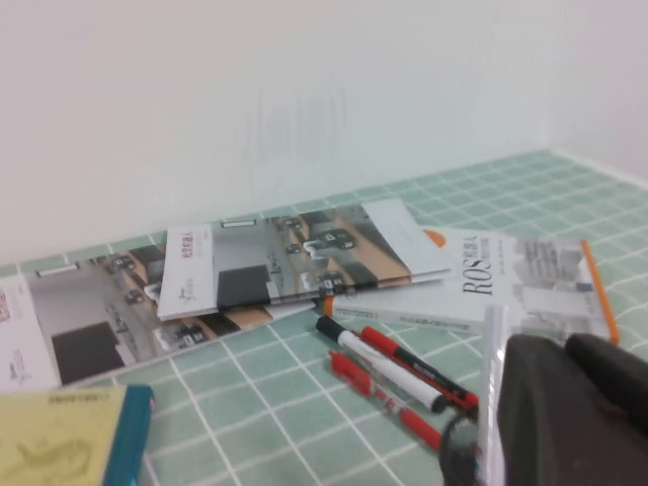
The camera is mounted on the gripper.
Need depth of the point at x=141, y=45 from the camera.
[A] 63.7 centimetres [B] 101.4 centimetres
[A]
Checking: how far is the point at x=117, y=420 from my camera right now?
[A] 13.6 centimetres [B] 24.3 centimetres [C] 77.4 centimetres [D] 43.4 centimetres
[D]
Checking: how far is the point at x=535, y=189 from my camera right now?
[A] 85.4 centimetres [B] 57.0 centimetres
[A]
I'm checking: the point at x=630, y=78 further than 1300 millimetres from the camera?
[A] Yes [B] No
[B]
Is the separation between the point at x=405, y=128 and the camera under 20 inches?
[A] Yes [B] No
[B]
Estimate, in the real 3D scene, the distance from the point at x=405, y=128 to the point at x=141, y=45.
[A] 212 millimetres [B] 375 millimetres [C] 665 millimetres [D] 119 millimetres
[B]
